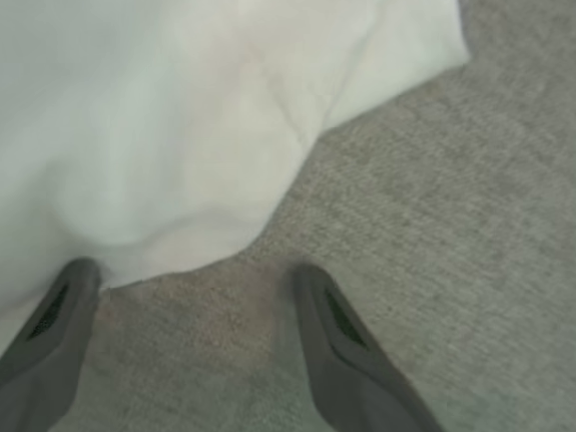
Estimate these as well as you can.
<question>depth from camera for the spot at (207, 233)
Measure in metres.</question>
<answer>Along the camera's viewing axis, the spot at (207, 233) is 0.095 meters out.</answer>
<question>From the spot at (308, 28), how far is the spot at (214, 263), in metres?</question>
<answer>The distance of the spot at (308, 28) from the spot at (214, 263) is about 0.048 meters.</answer>
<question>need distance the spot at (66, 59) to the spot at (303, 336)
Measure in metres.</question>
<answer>A string stretched from the spot at (66, 59) to the spot at (303, 336) would measure 0.067 meters.</answer>
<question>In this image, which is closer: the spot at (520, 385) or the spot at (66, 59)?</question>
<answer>When the spot at (520, 385) and the spot at (66, 59) are compared by distance to the camera, the closer is the spot at (66, 59).</answer>
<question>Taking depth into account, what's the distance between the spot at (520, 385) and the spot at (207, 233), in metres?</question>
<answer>The 3D distance between the spot at (520, 385) and the spot at (207, 233) comes to 0.078 meters.</answer>
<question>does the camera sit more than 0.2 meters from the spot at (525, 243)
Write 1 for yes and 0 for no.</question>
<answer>0</answer>
